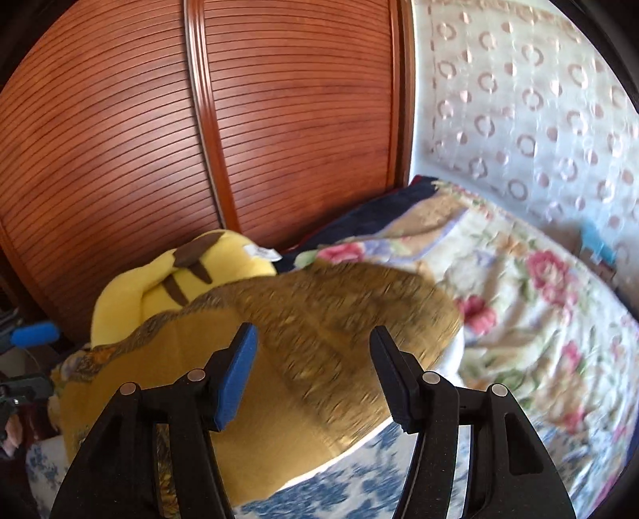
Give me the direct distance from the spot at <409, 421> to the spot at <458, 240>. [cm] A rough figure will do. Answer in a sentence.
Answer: The real-world distance between the spot at <409, 421> and the spot at <458, 240> is approximately 75 cm.
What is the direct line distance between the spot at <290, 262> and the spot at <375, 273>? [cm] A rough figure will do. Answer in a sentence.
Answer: The spot at <375, 273> lies at a distance from the spot at <290, 262> of about 38 cm.
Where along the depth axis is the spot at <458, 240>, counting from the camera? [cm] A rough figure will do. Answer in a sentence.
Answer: As far as I can tell, the spot at <458, 240> is 67 cm from the camera.
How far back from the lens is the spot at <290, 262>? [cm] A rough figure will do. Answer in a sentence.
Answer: From the viewpoint of this photo, the spot at <290, 262> is 55 cm away.
